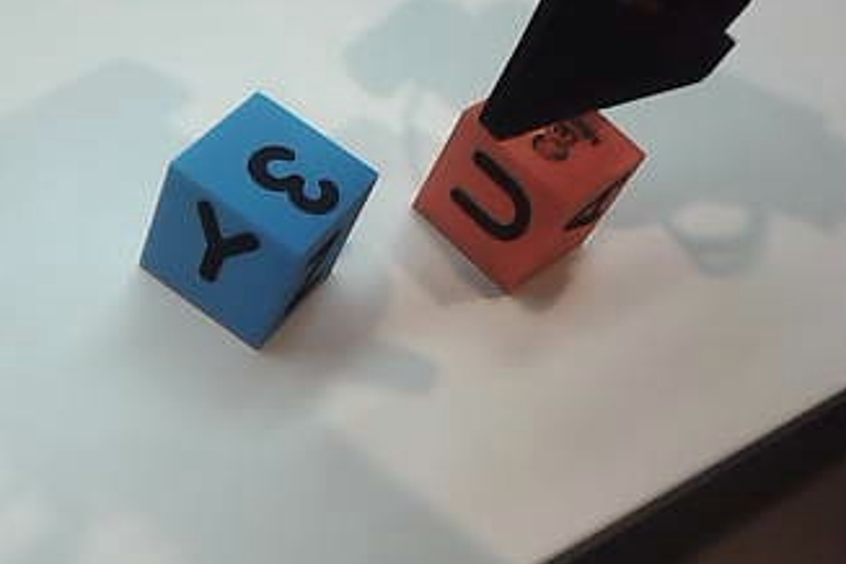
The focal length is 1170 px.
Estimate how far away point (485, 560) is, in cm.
35.9
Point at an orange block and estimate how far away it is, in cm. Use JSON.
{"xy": [516, 200], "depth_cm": 40.8}
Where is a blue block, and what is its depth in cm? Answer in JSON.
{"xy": [262, 197], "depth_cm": 35.6}
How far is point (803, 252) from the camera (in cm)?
49.6
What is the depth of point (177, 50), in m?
0.47
